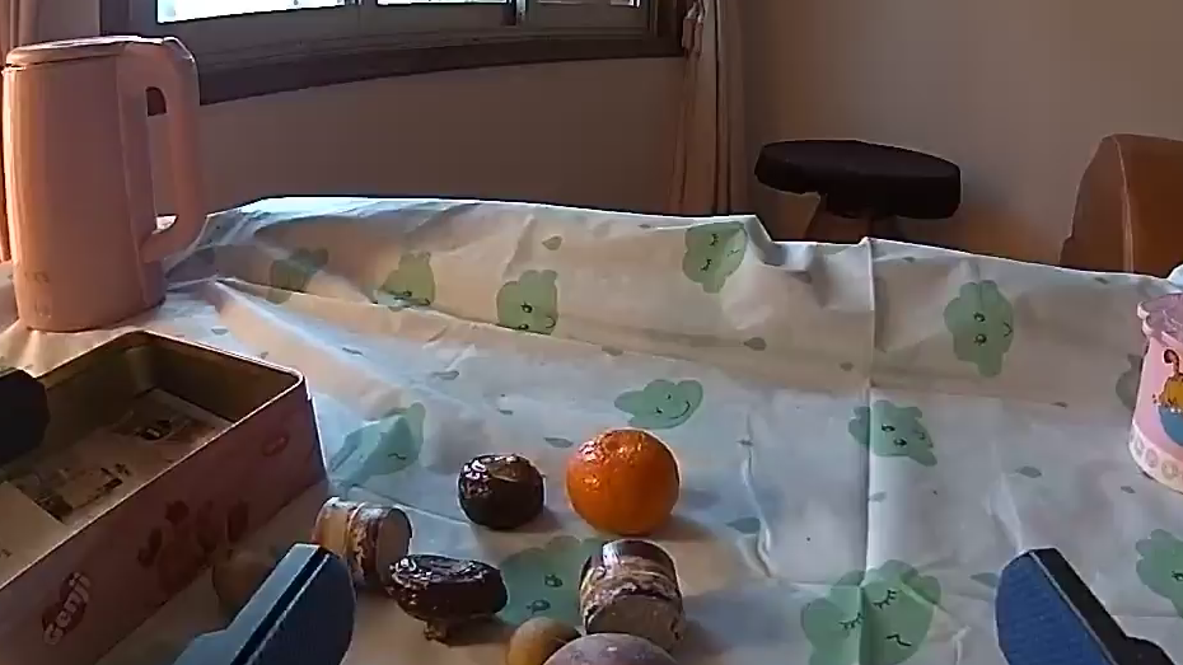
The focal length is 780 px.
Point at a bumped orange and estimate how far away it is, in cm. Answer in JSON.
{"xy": [616, 481], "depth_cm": 30.3}
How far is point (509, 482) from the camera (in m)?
0.311
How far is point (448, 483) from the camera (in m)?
0.339
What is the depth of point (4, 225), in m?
0.804
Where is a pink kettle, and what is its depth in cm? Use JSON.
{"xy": [93, 246], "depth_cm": 46.2}
